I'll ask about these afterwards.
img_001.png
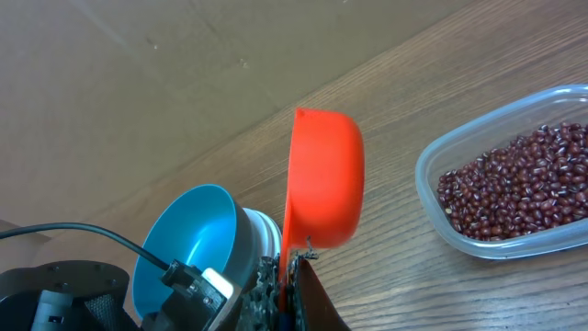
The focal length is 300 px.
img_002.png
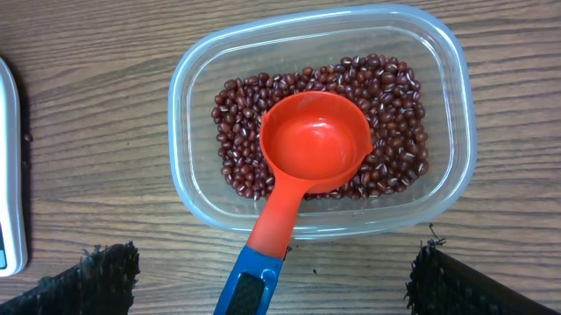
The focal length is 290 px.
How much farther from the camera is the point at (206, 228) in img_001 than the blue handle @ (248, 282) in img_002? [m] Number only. 0.297
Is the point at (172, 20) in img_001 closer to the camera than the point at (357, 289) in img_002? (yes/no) No
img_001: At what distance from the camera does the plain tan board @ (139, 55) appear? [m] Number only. 0.493
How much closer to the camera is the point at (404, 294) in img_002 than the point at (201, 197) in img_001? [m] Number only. 0.200
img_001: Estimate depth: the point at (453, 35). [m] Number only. 0.441
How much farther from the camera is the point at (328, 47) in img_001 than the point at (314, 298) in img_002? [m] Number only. 0.286
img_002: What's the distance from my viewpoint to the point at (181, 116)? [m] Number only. 0.162
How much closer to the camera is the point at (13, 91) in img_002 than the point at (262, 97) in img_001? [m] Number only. 0.314
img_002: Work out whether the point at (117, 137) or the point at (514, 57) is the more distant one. point at (117, 137)
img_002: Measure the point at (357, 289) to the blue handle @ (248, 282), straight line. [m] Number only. 0.114
